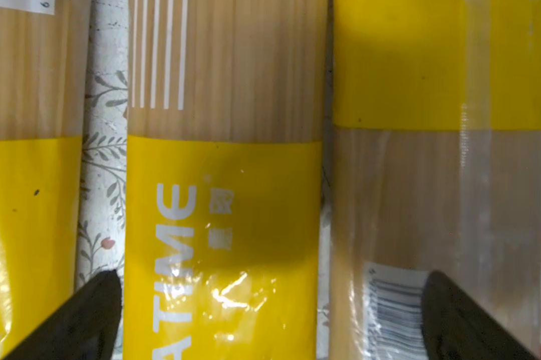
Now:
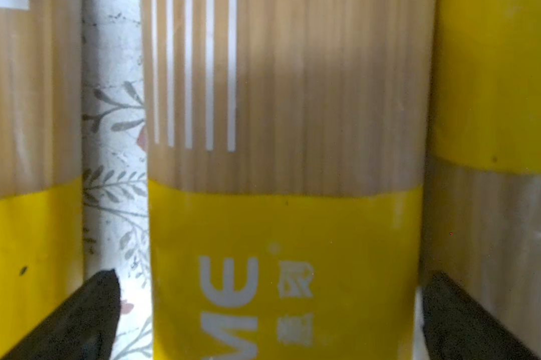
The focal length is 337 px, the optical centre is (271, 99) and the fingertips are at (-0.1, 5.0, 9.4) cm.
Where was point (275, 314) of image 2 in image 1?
[207, 226]
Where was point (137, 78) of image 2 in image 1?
[125, 67]
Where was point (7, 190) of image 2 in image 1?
[30, 133]
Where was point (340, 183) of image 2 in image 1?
[255, 133]
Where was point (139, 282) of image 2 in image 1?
[119, 223]
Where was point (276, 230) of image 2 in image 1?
[209, 165]
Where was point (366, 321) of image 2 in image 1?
[271, 232]
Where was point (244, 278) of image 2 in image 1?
[186, 199]
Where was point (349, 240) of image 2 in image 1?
[259, 172]
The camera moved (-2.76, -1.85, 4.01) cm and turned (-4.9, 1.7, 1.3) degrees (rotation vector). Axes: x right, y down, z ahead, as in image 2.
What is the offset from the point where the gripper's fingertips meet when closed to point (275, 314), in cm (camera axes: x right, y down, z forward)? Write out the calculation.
Same point in image 1: (207, 226)
Lens distortion: small
With the camera's turn undone = (207, 226) rotated by (4.9, -1.7, -1.3) degrees = (201, 196)
Disparity in y = 196 - 314 = -118 px
Pixels from centre = 196 - 99 = 97 px
Depth = (focal length * move down - pixels from centre * move ahead) / disparity = (337 * (-1.85) - 97 * 4.01) / (-118) = (-623.45 - 388.97) / (-118) = -1012.42 / (-118) = 8.6 cm
Right of the camera ~ 0.1 cm
Down from the camera ~ 5.1 cm
Offset = (right, down, depth) - fingertips = (0.1, 5.1, 8.6) - (-0.1, 5.0, 9.4) = (0.2, 0.1, -0.8) cm
Between the fingers? yes
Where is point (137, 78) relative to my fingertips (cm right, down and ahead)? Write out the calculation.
Same point in image 1: (125, 67)
Lens distortion: small
With the camera's turn undone = (125, 67) rotated by (4.9, -1.7, -1.3) degrees = (110, 41)
Disparity in y = 41 - 78 = -37 px
Pixels from centre = 41 - 99 = -58 px
Depth = (focal length * move down - pixels from centre * move ahead) / disparity = (337 * (-1.85) - (-58) * 4.01) / (-37) = (-623.45 - (-232.58)) / (-37) = -390.87 / (-37) = 10.6 cm
Right of the camera = (x - centre x) * depth / focal length = (137 - 271) * 10.6 / 337 = -4.2 cm
Down from the camera = (y - centre y) * depth / focal length = (78 - 99) * 10.6 / 337 = -0.7 cm
Offset = (right, down, depth) - fingertips = (-4.2, -0.7, 10.6) - (-0.1, 5.0, 9.4) = (-4.1, -5.7, 1.2) cm
Between the fingers? no
